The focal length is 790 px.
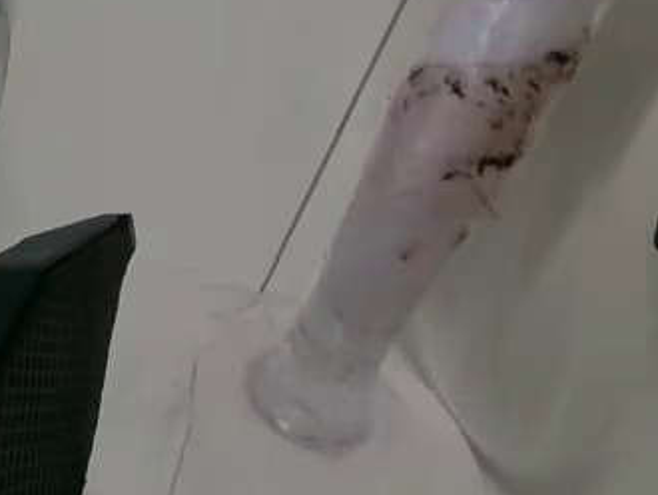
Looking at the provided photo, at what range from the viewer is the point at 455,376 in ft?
0.46

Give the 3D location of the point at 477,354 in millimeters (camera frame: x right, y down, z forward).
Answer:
(25, 18, 136)

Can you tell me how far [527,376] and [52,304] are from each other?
0.08 m

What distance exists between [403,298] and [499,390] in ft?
0.11

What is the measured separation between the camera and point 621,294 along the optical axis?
11.3cm

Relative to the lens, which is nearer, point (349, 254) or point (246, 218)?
point (349, 254)

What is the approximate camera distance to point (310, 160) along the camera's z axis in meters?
0.19

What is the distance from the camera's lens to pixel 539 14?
0.09m

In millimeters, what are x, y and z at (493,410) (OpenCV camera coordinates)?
(27, 27, 133)

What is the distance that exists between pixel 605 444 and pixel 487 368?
25 millimetres

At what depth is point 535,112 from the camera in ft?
0.32

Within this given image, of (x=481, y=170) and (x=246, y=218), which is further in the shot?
(x=246, y=218)

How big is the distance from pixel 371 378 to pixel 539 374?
0.086 ft

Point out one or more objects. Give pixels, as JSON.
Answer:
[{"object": "clear wine glass", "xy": [489, 82]}]

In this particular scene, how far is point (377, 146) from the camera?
105mm

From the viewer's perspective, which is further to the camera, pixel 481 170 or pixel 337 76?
pixel 337 76

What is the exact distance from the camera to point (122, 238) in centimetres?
10.0

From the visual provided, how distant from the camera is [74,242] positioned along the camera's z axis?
0.274 ft
